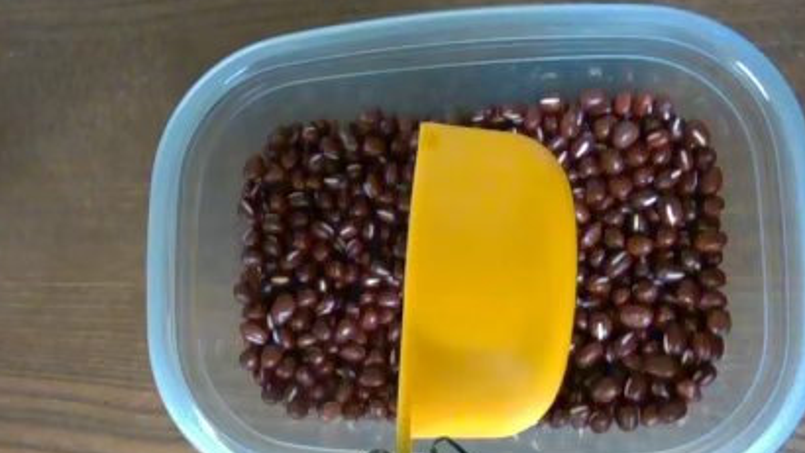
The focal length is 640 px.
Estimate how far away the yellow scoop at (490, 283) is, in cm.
11.6
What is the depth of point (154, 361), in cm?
16.2
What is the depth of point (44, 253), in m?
0.26
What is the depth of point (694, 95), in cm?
15.9
